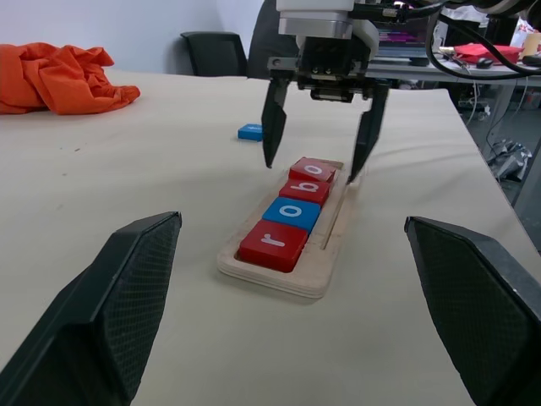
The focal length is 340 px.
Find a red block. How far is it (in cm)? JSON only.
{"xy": [273, 245], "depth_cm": 17.4}
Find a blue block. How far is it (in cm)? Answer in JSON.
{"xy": [297, 213], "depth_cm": 20.2}
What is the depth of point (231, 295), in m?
0.162
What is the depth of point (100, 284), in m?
0.061
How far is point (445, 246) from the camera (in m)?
0.081
